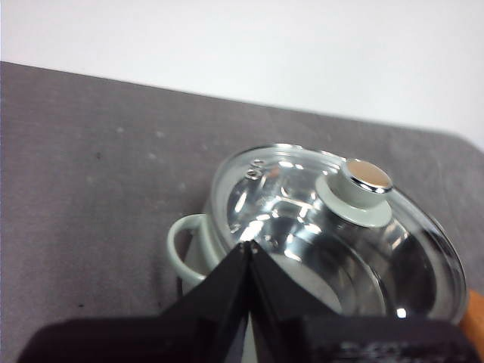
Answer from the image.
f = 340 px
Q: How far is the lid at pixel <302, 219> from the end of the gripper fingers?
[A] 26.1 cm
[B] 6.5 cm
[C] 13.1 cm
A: [A]
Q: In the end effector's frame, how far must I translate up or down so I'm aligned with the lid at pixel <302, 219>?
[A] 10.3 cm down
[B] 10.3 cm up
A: [A]
